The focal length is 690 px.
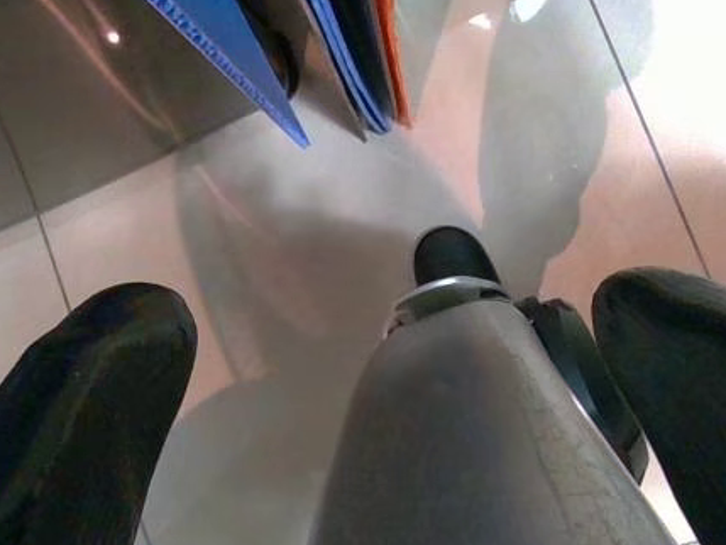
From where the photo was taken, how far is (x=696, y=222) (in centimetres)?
58.2

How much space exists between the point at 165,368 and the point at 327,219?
0.524 m

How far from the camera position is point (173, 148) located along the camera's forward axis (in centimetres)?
62.3

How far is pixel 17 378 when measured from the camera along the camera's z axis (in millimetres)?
74

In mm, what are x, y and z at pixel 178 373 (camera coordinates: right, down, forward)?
(-27, 14, 100)

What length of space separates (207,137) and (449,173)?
220mm

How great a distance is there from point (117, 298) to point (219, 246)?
0.545m

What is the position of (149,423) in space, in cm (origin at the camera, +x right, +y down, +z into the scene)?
(-2.7, 1.9, 8.9)

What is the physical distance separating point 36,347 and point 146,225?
1.916 ft

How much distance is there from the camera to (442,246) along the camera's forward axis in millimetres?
589

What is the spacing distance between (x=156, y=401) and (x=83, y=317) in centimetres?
1.5

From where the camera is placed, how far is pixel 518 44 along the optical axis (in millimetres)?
582

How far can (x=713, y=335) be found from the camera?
78 mm

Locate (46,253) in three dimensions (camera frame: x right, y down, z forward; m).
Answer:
(-0.305, -0.018, 0.653)

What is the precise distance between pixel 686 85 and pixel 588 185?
0.113m

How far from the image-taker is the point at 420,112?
1.962 ft

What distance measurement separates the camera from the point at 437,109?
23.47 inches

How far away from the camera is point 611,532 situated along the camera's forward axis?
11.4cm
